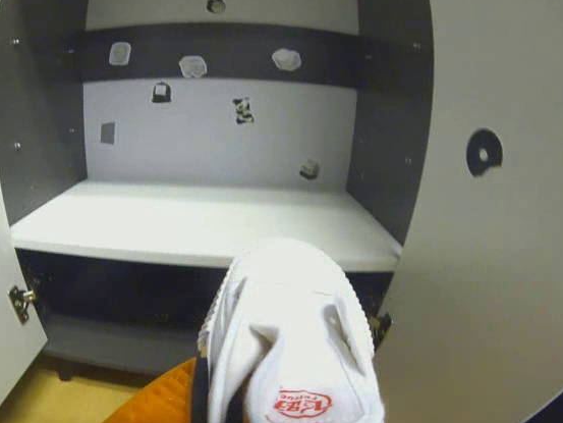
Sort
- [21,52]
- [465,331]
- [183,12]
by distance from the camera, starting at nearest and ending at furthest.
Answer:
[465,331] < [21,52] < [183,12]

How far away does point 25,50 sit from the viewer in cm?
26.8

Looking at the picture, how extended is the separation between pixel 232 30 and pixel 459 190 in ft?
1.47

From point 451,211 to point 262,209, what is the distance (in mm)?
265

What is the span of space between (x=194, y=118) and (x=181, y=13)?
8.69 inches

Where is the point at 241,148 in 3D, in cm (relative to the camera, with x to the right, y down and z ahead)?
(-6.7, -12.5, 55.4)

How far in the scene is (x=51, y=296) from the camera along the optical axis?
0.39 metres

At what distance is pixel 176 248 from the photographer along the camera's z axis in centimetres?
31.9

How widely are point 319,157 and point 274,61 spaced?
0.21 metres

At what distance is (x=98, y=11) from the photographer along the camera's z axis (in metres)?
0.41

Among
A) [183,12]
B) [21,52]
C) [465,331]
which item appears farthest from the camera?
[183,12]

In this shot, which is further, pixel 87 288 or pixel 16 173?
pixel 87 288

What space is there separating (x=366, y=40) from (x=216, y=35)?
252mm

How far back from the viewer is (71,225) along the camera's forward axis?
33.2cm

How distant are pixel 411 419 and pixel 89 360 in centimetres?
41.6

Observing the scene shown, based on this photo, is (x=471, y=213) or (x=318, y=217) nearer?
(x=471, y=213)

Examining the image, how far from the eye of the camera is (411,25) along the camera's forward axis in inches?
12.42

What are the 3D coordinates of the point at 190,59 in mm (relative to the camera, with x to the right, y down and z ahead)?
(-139, -292, 475)

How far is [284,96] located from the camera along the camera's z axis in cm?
52.5

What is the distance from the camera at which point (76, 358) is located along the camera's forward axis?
341 millimetres

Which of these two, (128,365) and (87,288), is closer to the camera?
(128,365)

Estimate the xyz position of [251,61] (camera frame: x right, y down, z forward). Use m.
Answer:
(-0.038, -0.285, 0.492)

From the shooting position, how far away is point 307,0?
1.501ft
